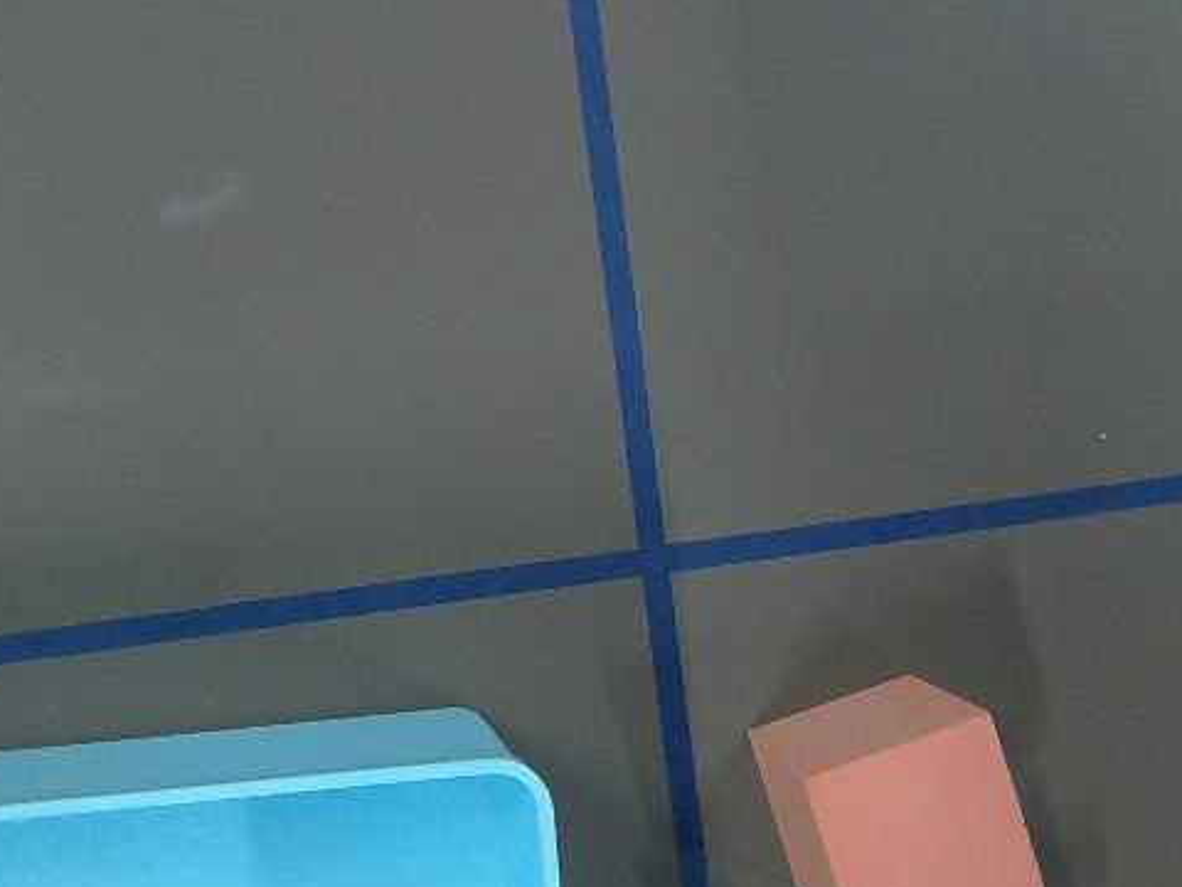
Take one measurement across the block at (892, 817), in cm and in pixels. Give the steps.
Actual span ≈ 7.9 cm
Endpoints: (785, 853), (1010, 778)
Apparent span = √((1010 − 785)² + (853 − 778)²) = 237 px
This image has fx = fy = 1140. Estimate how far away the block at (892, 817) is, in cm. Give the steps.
Distance = focal length × actual span ÷ apparent span = 1140 × 7.9 ÷ 237 = 38.0 cm
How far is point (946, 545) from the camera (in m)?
0.42
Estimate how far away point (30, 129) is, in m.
0.40
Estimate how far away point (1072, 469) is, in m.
0.42
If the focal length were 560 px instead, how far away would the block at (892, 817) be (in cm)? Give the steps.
Distance = focal length × actual span ÷ apparent span = 560 × 7.9 ÷ 237 = 18.7 cm
